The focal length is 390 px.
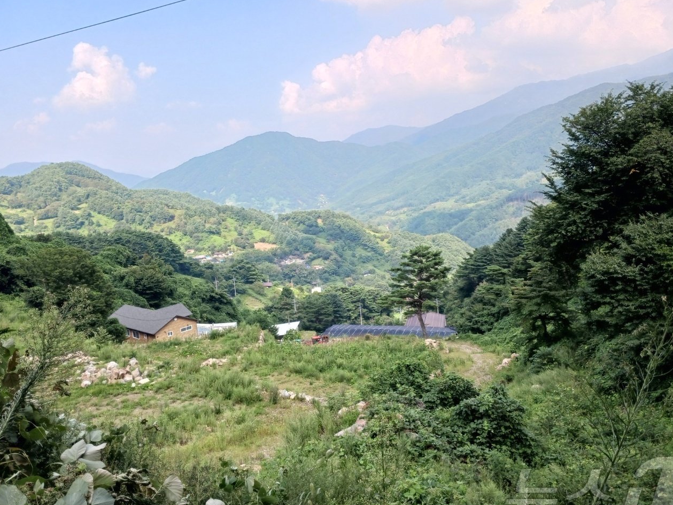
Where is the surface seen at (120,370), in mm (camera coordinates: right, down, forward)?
(-5055, 2768, 9265)

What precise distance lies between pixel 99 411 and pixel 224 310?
121 ft

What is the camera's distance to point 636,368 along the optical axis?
5967mm

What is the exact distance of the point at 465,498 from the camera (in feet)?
11.1

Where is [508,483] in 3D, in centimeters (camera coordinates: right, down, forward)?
(182, 246, 410)

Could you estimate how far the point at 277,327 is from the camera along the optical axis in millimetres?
38630

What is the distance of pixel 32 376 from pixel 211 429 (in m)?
5.45

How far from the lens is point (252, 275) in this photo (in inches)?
2951

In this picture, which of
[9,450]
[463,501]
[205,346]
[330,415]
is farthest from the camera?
[205,346]

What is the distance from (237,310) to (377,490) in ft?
148

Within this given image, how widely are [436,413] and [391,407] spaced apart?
687 mm

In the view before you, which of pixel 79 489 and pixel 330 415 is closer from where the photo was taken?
pixel 79 489

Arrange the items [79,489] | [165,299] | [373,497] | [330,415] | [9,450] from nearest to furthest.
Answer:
[79,489] → [9,450] → [373,497] → [330,415] → [165,299]

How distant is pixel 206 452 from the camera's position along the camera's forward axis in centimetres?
542

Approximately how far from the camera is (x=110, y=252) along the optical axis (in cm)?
4443

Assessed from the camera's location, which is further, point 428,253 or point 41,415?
point 428,253

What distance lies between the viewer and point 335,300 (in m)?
55.8

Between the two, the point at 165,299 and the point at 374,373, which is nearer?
the point at 374,373

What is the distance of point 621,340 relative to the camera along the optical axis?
22.0 feet

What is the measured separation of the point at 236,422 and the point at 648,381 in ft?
20.0

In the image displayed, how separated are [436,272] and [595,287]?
49.3 feet

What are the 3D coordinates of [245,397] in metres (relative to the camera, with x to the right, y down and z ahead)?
(-1.81, 2.90, 7.84)

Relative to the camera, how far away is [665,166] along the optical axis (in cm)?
827
